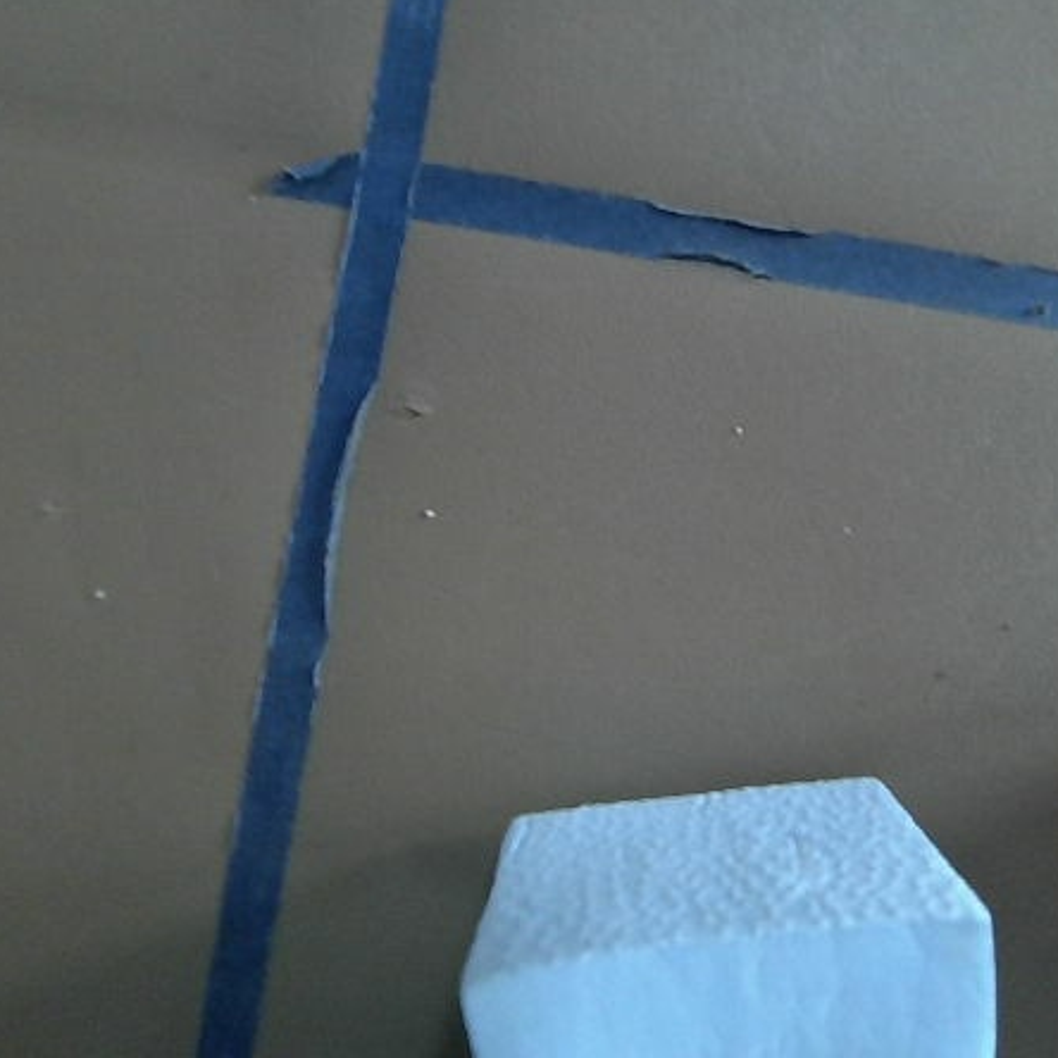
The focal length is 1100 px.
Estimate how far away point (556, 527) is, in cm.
18.6
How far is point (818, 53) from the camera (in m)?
0.189
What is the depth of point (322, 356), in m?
0.187
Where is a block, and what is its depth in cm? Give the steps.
Pixel: (785, 920)
Opposite edges: (482, 918), (990, 918)
Size in pixels = 990 - 482 = 508 px
Physical size: about 6.1 cm
Depth = focal length * physical size / size in pixels = 1100 * 6.1 / 508 = 13.2 cm
